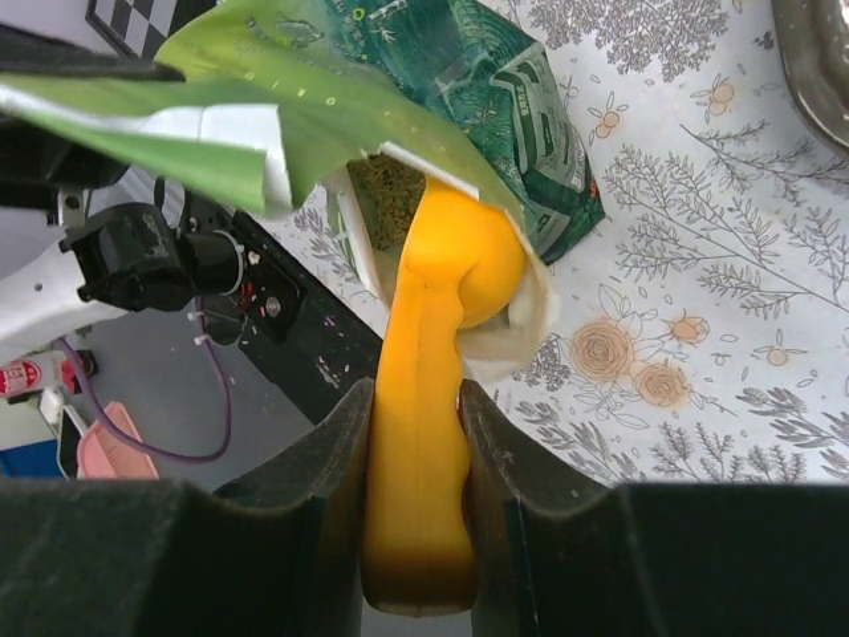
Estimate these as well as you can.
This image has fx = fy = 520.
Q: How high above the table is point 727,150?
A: It's 0.0 centimetres up.
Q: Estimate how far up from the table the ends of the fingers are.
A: The drop is 22.4 centimetres.
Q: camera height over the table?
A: It's 34.4 centimetres up.
